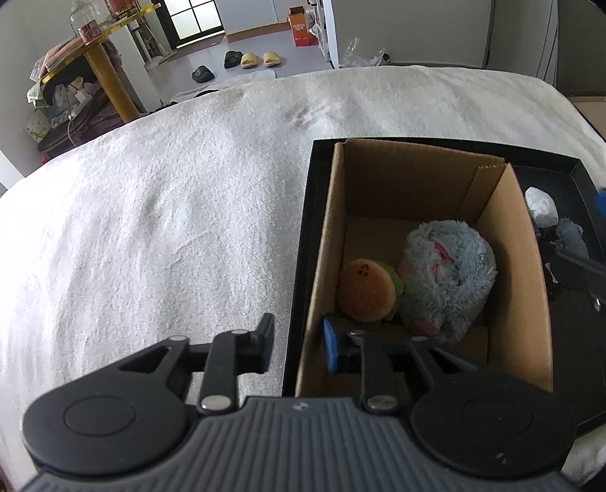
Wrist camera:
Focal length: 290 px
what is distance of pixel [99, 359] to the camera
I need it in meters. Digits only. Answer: 0.228
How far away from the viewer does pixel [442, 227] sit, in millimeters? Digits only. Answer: 183
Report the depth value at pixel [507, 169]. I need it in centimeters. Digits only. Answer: 16.7
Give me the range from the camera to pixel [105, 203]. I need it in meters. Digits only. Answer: 0.366
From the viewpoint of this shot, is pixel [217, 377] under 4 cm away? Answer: No
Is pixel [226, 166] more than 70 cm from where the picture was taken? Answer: No
